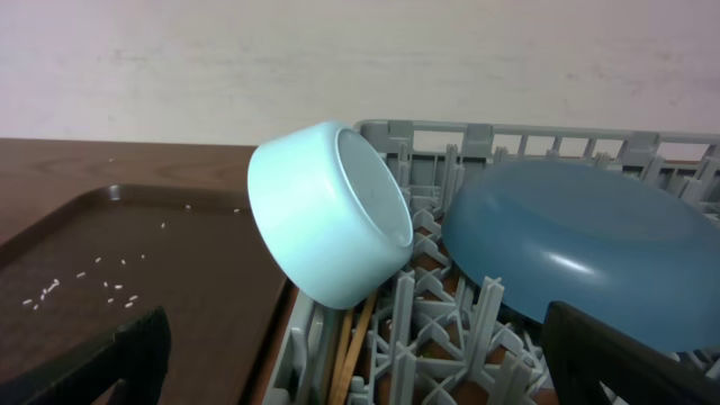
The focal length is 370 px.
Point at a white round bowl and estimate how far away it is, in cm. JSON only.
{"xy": [331, 214], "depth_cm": 18.5}
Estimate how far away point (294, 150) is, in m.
0.20
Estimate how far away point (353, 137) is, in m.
0.23
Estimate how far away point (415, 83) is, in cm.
56.2
